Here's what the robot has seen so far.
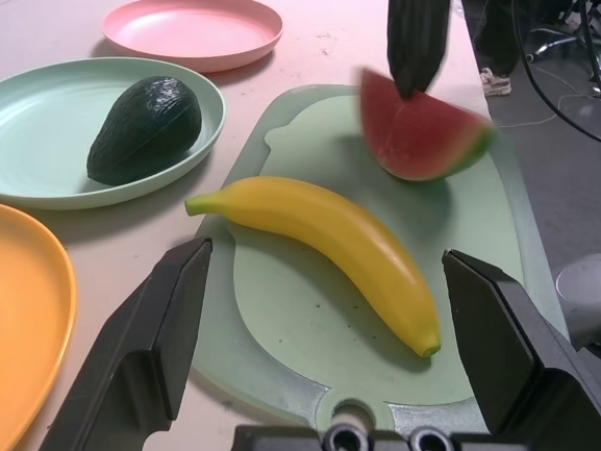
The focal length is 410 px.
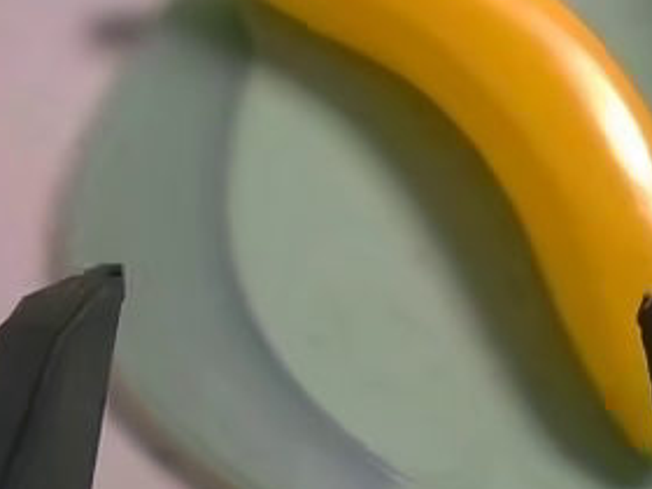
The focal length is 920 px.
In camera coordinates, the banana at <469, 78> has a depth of 20.8 centimetres.
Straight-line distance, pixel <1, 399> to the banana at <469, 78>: 14.5 centimetres.
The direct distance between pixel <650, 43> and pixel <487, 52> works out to 7.1 centimetres.
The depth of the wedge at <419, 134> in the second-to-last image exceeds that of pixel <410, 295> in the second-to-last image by 6.6 centimetres.
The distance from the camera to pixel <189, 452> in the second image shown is 18.3 centimetres.
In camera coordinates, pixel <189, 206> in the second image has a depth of 20.6 centimetres.
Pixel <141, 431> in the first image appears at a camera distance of 8.3 centimetres.
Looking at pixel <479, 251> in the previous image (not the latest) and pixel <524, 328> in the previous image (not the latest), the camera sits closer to pixel <524, 328> in the previous image (not the latest).
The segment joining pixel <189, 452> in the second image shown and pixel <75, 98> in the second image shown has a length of 8.8 centimetres.
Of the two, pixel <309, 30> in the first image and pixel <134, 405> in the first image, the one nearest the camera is pixel <134, 405> in the first image.
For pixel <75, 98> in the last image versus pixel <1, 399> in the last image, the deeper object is pixel <75, 98> in the last image.
